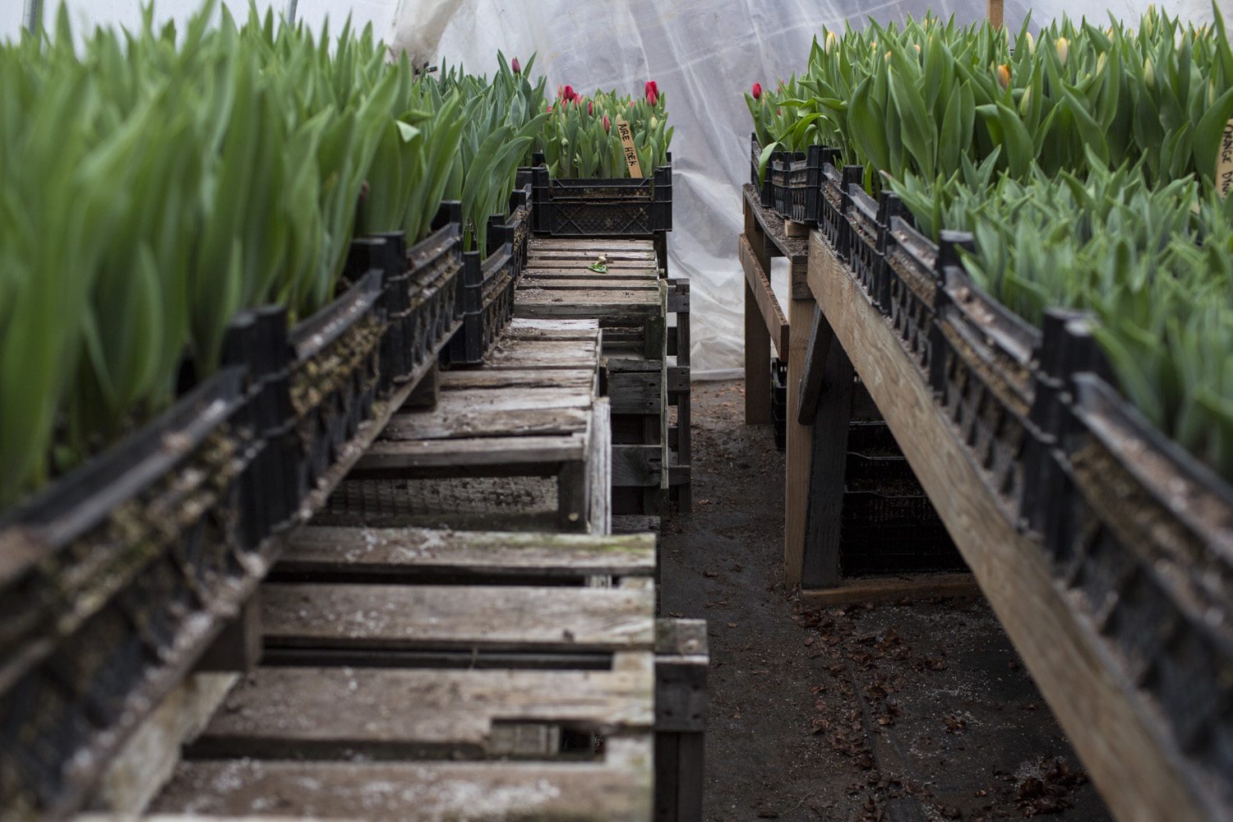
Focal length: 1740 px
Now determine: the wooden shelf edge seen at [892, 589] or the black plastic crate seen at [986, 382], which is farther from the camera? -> wooden shelf edge
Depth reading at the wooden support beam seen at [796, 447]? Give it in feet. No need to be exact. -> 15
